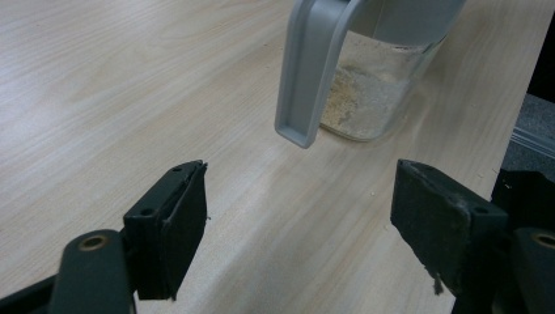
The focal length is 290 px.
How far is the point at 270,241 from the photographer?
0.456 feet

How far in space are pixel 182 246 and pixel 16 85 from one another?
20.1 centimetres

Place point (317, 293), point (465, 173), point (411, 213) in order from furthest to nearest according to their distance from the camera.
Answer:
point (465, 173) > point (317, 293) > point (411, 213)

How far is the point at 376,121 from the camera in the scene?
0.533ft

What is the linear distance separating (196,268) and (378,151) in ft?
0.406

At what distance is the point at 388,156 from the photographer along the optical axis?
17.5 cm

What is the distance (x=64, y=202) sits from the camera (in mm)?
143

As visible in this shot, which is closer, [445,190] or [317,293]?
[445,190]

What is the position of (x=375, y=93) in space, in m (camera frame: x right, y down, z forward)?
(0.050, -0.033, 0.147)

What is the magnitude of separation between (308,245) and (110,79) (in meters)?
0.177

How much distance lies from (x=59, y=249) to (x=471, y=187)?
21.9 centimetres

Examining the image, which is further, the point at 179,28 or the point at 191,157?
the point at 179,28

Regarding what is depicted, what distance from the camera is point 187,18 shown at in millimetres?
253

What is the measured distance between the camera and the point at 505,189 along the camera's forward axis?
30.4 cm

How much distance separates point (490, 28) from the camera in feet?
0.917

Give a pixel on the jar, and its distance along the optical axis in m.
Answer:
(373, 98), 0.150 m

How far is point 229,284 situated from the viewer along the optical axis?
12.6 cm

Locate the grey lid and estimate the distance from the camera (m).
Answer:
(312, 72), 0.118 m

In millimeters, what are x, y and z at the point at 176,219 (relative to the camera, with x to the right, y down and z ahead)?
(-26, 16, 71)
